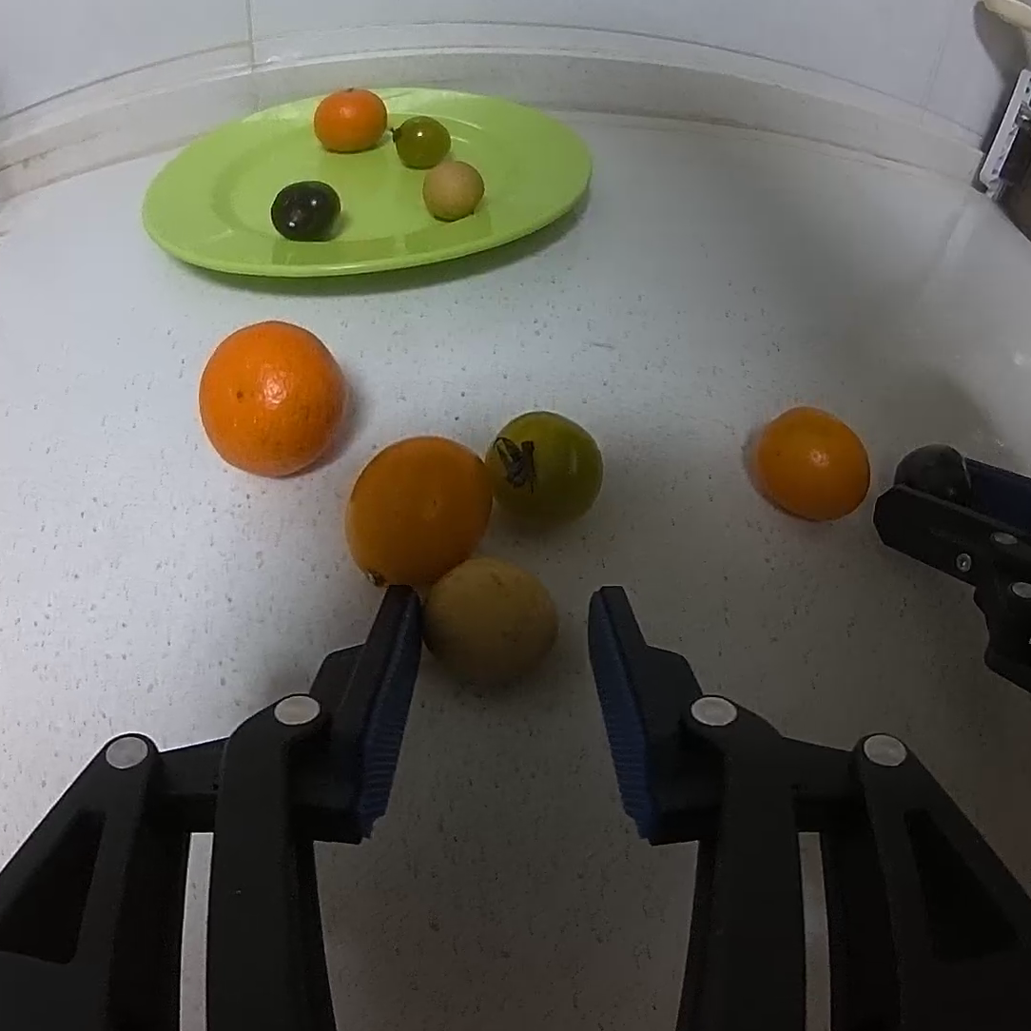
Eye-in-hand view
Planning a pinch grasp on the tan round fruit at <490, 617>: how wide is it? Answer in inches. Digits only.
Answer: 1.1
Check whether the width of the green fruit at <544, 465> is under 0.5 inches. Reply YES or NO.
Answer: NO
Which is closer to the camera if you compare the tan round fruit at <490, 617> and the green plate?
Answer: tan round fruit
